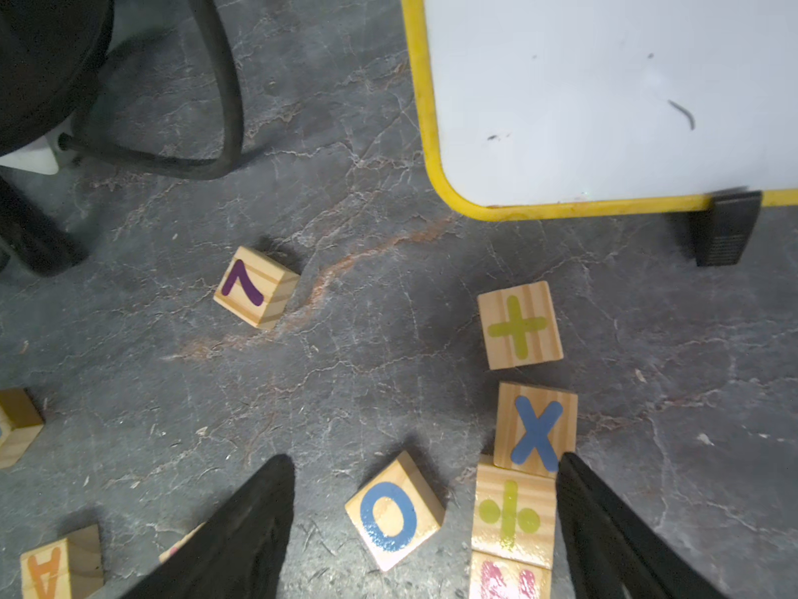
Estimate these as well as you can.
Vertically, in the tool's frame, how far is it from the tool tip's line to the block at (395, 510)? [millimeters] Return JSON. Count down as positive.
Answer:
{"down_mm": 48}
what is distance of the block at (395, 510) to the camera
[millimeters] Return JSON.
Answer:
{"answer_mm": 137}
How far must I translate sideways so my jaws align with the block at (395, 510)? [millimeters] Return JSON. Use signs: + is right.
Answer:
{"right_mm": -13}
